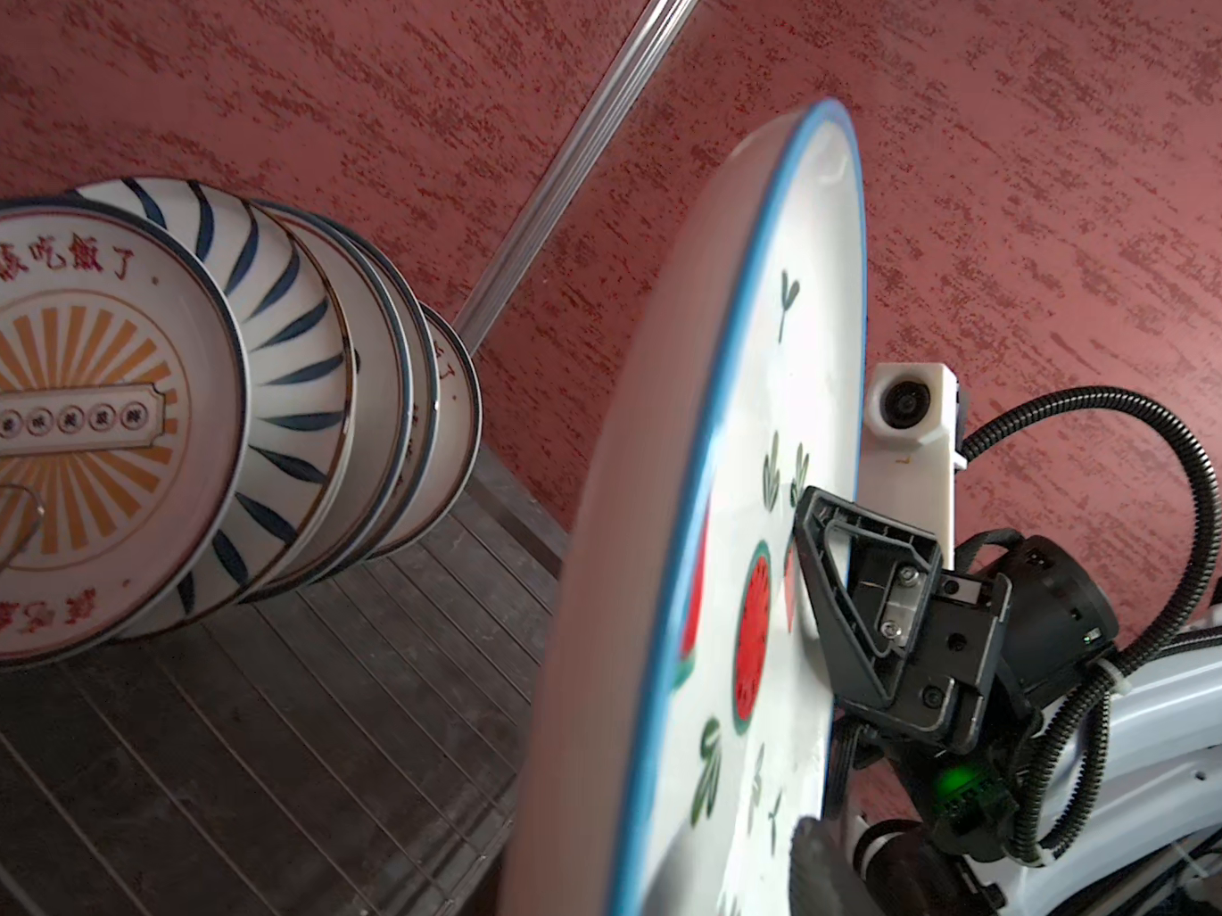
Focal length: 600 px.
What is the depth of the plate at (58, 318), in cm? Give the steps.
Physical size ≈ 17.9 cm
Edges: (33, 200), (33, 661)
Apparent size = 661 − 200 = 461 px
Distance from the camera = focal length × physical size ÷ apparent size = 600 × 17.9 ÷ 461 = 23.3 cm
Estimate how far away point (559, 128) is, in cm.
76.7
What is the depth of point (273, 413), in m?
0.28
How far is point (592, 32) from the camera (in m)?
0.70
